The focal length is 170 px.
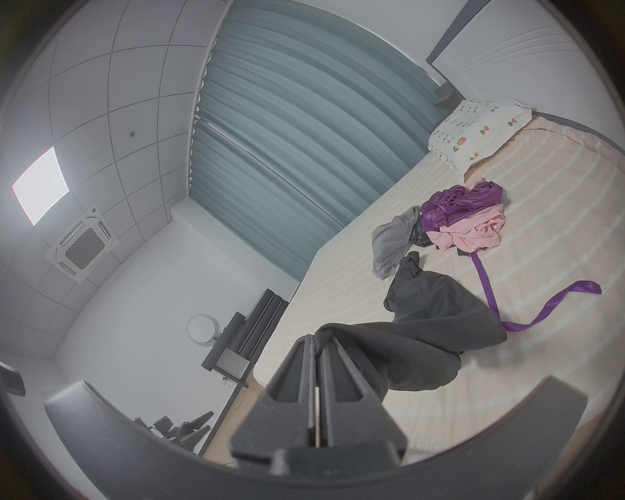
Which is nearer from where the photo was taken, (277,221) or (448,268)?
(448,268)

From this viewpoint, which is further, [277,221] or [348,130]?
[277,221]

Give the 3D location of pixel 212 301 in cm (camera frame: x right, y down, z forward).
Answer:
(-174.2, 88.7, 261.3)

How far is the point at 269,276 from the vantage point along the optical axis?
299.4 cm

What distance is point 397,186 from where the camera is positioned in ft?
3.689

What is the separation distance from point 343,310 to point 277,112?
1.862 meters

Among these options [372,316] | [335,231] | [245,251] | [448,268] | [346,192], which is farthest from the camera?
[245,251]

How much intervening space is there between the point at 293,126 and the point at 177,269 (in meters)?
2.930

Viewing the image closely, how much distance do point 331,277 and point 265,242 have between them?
196.9 cm

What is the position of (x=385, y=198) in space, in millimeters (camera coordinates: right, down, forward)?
(559, -389, 1182)

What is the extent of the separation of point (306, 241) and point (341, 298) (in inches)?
66.83

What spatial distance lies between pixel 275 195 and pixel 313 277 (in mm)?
1260

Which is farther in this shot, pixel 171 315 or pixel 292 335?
pixel 171 315

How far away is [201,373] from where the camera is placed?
198.6cm

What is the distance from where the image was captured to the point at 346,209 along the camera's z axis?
73.89 inches

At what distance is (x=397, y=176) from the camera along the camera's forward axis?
1425 millimetres

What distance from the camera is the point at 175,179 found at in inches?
87.10

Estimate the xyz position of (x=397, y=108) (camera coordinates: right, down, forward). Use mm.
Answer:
(715, -1174, 1046)

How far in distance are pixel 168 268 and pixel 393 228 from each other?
3.429m

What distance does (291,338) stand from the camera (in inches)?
37.41

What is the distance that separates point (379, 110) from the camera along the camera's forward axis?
1114mm

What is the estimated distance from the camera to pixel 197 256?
280.8cm

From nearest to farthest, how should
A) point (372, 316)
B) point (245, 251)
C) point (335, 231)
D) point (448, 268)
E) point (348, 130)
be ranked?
point (448, 268), point (372, 316), point (348, 130), point (335, 231), point (245, 251)
